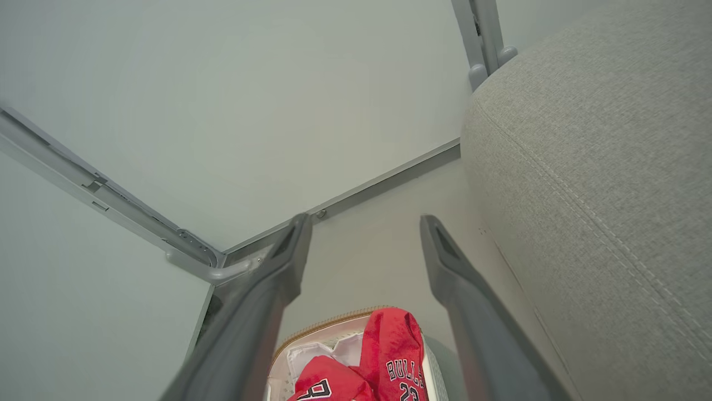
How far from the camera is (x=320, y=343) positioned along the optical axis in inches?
19.06

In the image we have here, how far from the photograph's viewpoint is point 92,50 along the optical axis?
520 mm

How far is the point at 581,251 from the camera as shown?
20.1cm

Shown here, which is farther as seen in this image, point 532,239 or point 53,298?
point 53,298

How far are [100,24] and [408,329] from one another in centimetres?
76.0

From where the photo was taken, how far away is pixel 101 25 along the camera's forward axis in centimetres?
49.4

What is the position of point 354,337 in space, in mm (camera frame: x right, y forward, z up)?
(-2, 473, -240)

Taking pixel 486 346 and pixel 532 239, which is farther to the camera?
pixel 532 239

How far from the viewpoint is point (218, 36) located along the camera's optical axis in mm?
528

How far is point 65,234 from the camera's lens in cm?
56.6

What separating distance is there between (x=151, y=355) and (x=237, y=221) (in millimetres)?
395

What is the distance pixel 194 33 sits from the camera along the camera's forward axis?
0.521 m

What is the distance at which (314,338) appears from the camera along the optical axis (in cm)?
48.1

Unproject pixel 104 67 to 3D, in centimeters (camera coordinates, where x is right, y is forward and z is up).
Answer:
(-52.2, 54.3, 27.7)

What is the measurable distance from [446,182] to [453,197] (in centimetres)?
5.7

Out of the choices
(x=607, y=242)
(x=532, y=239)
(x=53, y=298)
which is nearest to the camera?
(x=607, y=242)

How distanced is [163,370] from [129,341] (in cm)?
10.8

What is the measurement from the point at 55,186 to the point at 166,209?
0.258 meters

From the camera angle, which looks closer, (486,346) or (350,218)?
(486,346)

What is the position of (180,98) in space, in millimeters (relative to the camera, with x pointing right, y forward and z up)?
(-391, 601, 228)

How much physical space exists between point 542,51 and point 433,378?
0.408m

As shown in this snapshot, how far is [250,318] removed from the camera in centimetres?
6.8

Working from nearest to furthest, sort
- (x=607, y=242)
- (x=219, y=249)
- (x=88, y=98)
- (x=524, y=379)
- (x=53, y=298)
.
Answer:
1. (x=524, y=379)
2. (x=607, y=242)
3. (x=53, y=298)
4. (x=88, y=98)
5. (x=219, y=249)
